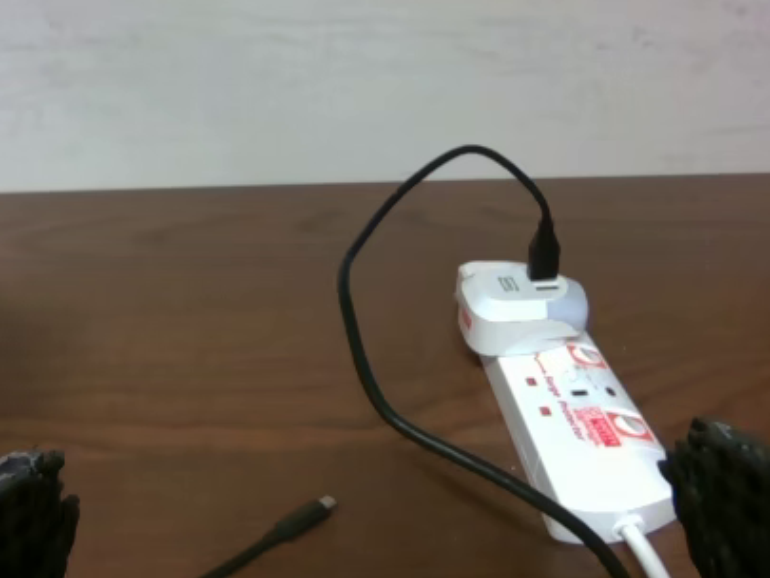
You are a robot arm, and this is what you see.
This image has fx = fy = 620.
**Question:** How far in front of the end effector tip, along its axis, is the white adapter at column 518, row 299? A rough figure will do. Don't use digits.
**Answer:** twenty-four centimetres

**Question:** Which way to the white adapter at column 518, row 299 from the tool tip, left or right?
**Answer:** right

